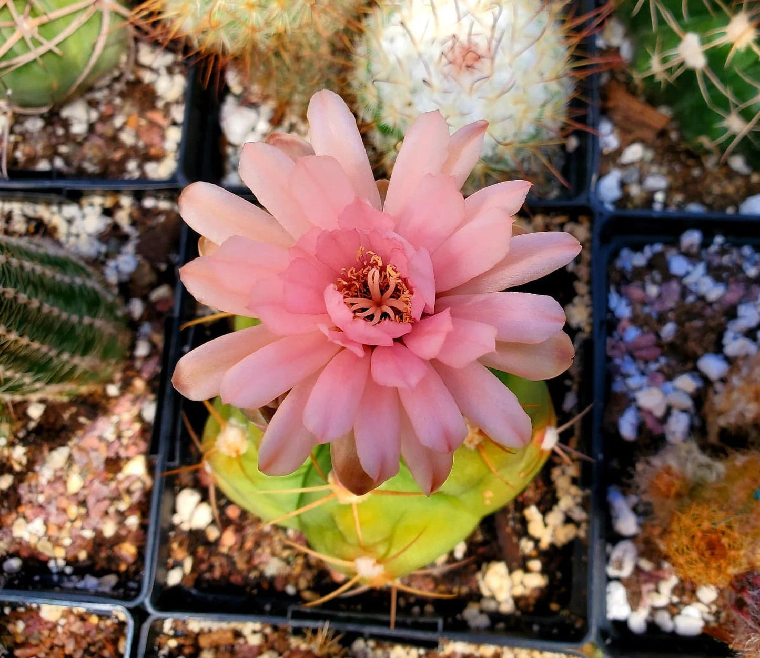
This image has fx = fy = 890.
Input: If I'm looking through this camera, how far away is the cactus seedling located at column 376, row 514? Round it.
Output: That's 16 centimetres.
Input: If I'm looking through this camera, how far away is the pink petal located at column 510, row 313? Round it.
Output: That's 12 centimetres.
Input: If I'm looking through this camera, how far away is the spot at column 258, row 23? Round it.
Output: That's 18 centimetres.
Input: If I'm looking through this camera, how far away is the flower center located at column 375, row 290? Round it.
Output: That's 13 centimetres.
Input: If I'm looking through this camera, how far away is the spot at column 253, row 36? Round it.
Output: That's 18 centimetres.
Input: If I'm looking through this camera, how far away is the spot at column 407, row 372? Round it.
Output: That's 11 centimetres.
